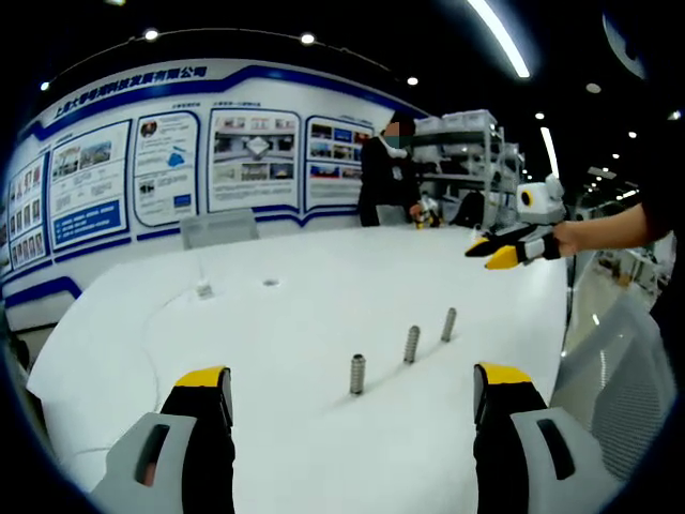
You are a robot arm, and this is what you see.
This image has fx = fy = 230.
* **lens-to-surface at 242,237 distance (m):** 1.10
* **the surface at 343,404 z distance from camera (m):** 0.22
* **larger camera distance the surface at 227,115 or the surface at 276,147:** surface at 276,147
* **closer to viewer the surface at 277,280 vs the surface at 505,148:** surface at 277,280
* **distance between the surface at 227,115 and the surface at 242,237 (m):** 1.49
* **range to the surface at 335,108 (m):** 2.23
* **point-to-point distance the surface at 277,280–the surface at 335,108 (m):** 2.49
